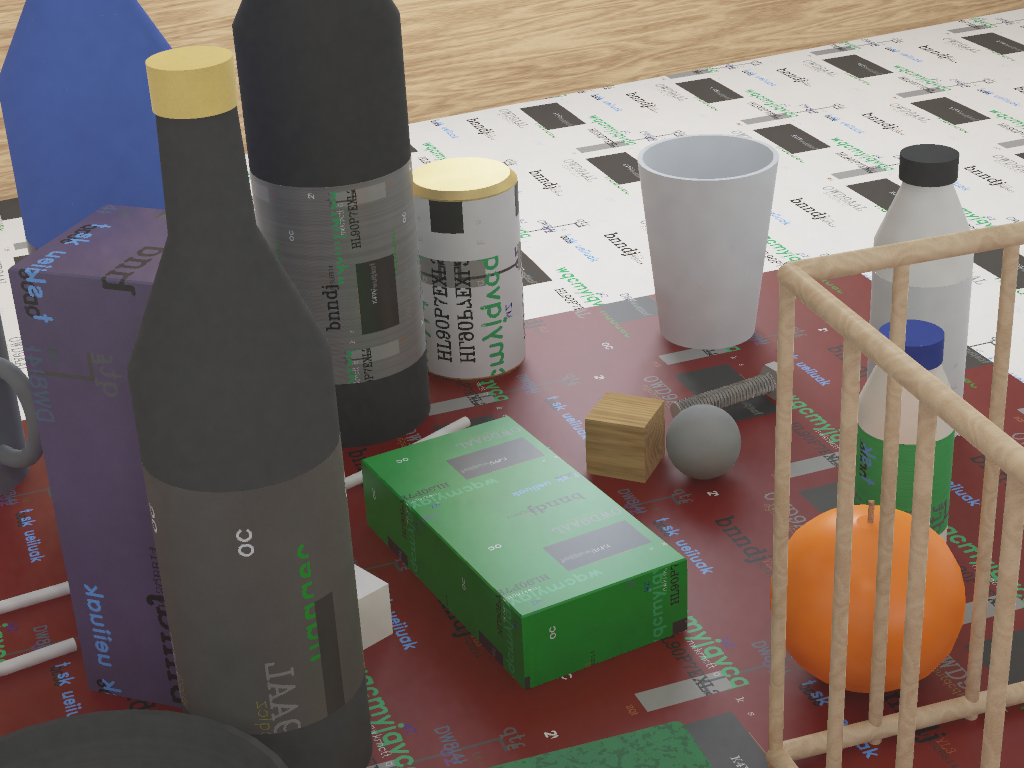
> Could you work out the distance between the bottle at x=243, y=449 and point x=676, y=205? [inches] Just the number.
17.9
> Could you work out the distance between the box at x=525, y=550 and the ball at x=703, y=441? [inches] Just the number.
5.8
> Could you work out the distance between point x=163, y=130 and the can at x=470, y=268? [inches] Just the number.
16.3
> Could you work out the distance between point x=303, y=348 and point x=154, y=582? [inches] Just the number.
6.3
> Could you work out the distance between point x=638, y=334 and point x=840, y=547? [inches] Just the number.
19.4
